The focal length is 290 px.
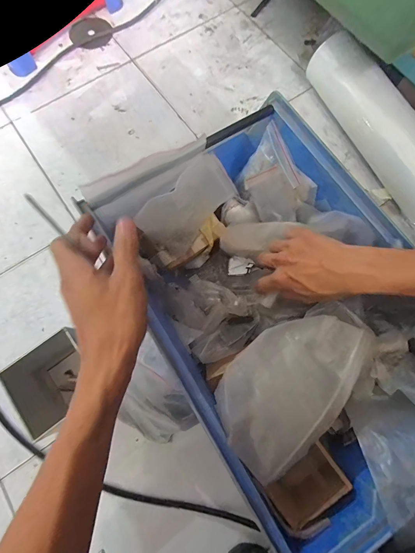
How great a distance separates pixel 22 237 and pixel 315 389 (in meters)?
0.569

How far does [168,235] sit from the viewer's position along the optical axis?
0.437 metres

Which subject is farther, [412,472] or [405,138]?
[405,138]

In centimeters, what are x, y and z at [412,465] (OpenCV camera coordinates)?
(19.6, 18.1, 27.8)

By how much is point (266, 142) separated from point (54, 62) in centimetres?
60.6

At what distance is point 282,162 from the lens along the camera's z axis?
1.381 feet

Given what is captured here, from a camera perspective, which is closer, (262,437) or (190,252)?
(262,437)

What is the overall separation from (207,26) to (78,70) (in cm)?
33.1

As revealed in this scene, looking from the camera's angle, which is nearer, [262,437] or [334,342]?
[262,437]

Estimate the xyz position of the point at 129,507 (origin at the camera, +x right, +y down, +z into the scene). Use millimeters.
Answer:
(-117, 347, 437)

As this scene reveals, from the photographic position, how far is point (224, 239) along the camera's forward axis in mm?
455

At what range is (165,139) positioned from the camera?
0.625 m

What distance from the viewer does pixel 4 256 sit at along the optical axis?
0.550 m

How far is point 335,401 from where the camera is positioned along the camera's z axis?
1.003ft

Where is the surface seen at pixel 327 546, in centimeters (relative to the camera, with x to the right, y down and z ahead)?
(11.3, 25.5, 27.5)

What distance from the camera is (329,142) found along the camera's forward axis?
616 mm

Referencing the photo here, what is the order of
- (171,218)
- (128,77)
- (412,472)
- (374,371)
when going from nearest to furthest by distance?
1. (412,472)
2. (374,371)
3. (171,218)
4. (128,77)

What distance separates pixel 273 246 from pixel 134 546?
479mm

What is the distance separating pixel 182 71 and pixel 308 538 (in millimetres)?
839

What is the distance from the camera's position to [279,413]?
0.992 feet

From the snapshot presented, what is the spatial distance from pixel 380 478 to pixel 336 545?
0.241 ft

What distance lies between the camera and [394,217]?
55.9cm

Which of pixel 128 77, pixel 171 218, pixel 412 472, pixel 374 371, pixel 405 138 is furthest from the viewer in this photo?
pixel 128 77
